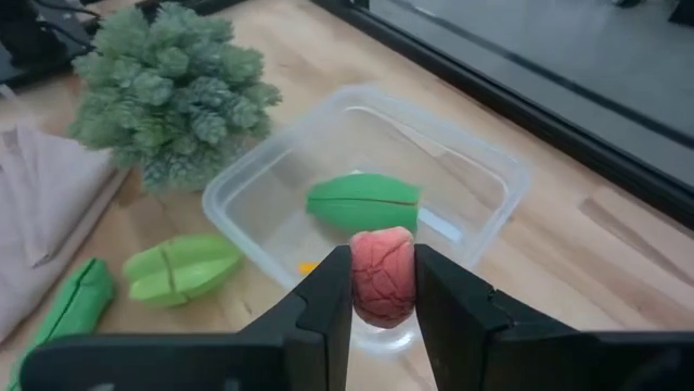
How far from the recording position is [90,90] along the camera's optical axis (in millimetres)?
249

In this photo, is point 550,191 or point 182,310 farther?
point 550,191

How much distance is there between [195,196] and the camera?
0.327m

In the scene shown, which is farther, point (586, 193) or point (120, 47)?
point (586, 193)

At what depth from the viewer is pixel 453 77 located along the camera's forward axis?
399 mm

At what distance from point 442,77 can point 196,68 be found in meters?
0.278

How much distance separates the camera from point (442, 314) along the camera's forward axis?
0.258ft

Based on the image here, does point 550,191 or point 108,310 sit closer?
point 108,310

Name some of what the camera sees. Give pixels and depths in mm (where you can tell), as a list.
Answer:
- green leaf-shaped toy vegetable (360, 203): 256 mm
- tupperware (477, 163)
- small red textured toy strawberry (382, 275): 96 mm

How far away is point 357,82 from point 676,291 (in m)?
0.346

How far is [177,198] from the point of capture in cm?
32.6

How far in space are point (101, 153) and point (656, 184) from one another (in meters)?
0.496

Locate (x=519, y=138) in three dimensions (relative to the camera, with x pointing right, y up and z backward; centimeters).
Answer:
(17.1, 5.9, -34.8)

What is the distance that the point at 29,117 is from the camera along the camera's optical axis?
40.9 centimetres

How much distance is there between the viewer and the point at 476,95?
0.383 meters

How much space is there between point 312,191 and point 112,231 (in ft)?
0.606

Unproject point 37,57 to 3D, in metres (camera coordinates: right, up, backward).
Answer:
(-0.398, 0.180, -0.447)

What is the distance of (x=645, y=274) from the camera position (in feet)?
0.852
